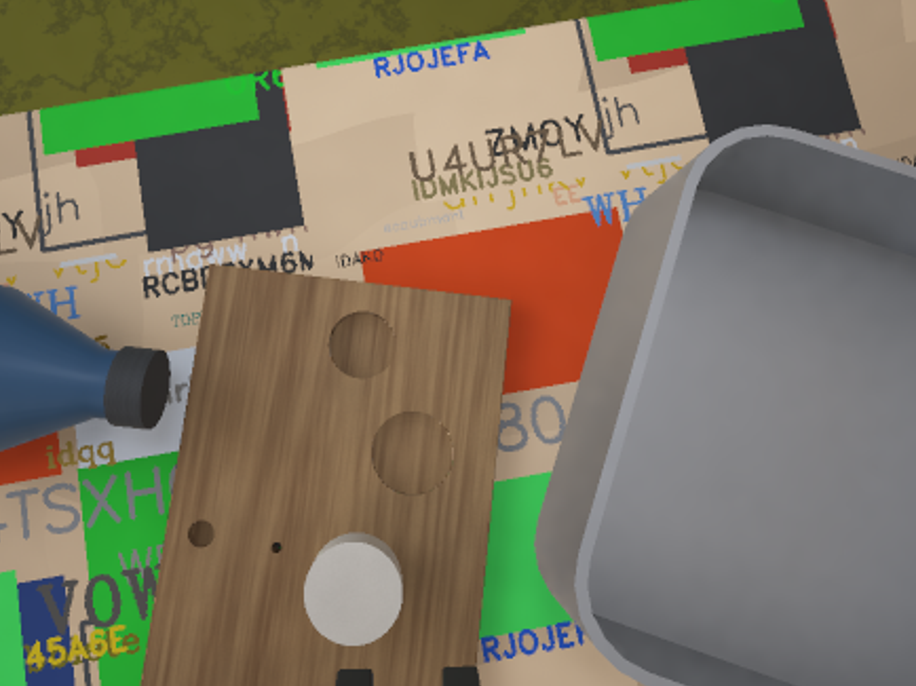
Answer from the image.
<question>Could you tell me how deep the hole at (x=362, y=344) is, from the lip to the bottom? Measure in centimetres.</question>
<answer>0.7</answer>
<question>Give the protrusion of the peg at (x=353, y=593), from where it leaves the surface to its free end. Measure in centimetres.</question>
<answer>1.9</answer>
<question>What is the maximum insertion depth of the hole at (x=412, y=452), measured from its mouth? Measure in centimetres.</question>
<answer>0.4</answer>
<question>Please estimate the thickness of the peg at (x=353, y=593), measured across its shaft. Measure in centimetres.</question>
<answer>3.6</answer>
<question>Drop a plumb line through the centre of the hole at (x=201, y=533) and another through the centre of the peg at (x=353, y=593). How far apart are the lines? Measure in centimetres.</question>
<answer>6.4</answer>
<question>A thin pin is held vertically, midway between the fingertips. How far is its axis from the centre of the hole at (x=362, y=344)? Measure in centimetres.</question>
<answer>7.2</answer>
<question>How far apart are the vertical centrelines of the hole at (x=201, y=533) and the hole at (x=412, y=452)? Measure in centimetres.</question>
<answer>9.0</answer>
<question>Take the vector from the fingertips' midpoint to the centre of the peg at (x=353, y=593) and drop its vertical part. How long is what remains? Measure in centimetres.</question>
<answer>2.9</answer>
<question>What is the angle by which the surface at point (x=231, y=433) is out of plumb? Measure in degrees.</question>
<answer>90</answer>
